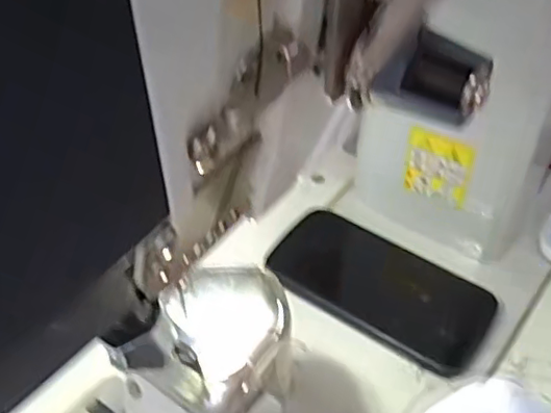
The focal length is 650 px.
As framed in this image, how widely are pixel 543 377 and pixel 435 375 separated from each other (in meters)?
0.07

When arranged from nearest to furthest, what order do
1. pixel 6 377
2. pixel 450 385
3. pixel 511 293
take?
pixel 6 377, pixel 450 385, pixel 511 293

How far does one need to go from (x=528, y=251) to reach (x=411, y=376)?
154 mm

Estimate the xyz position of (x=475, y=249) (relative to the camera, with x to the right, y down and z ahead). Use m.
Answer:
(0.158, 0.034, 0.506)

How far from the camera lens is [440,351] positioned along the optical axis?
17.51 inches

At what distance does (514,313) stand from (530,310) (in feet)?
0.04

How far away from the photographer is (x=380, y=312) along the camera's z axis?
458 mm

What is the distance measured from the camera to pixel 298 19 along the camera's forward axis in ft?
0.47

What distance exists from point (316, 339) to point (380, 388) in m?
0.06

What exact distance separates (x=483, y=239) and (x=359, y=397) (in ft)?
0.55

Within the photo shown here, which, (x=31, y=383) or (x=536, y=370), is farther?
(x=536, y=370)

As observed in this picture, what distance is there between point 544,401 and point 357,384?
0.12 m

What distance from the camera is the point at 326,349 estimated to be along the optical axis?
1.474ft

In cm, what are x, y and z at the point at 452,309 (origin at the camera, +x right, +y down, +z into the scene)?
(13.0, 7.5, 46.7)

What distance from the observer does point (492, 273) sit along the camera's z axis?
0.50m

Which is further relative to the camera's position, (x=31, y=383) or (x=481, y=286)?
(x=481, y=286)

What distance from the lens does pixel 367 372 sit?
44.3 centimetres

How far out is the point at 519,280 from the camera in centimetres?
49.3

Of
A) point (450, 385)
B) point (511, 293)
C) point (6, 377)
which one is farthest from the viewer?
point (511, 293)

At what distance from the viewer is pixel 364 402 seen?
42.4 centimetres

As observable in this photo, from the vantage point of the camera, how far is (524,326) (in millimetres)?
463

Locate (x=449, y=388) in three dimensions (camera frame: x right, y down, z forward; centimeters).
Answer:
(11.8, 12.3, 43.1)

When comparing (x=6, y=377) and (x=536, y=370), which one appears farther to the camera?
(x=536, y=370)
